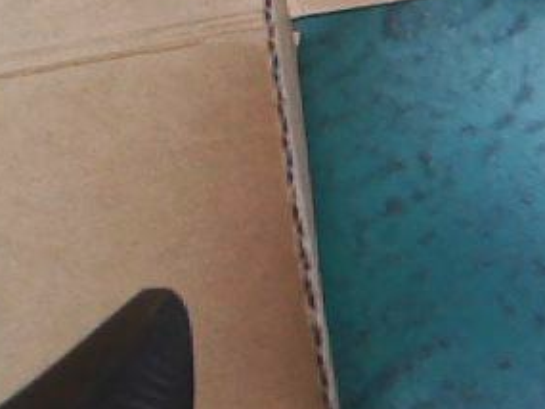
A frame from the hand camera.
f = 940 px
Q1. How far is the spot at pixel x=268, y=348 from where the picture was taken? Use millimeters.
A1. The depth is 211mm.

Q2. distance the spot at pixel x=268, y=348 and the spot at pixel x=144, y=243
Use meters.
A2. Around 0.036m, point to point.

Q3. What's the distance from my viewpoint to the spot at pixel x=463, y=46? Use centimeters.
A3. The spot at pixel x=463, y=46 sits about 20.0cm away.

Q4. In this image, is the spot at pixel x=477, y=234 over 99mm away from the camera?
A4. Yes

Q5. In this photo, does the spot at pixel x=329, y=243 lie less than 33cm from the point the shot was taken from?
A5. Yes

